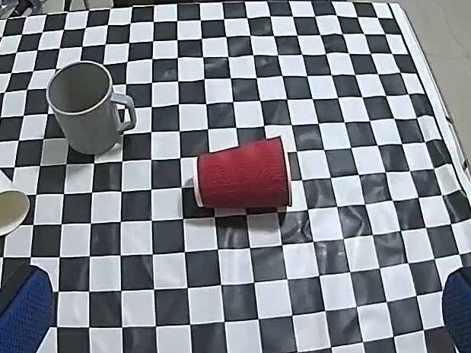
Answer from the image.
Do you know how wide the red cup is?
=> Somewhere near 11.3 cm.
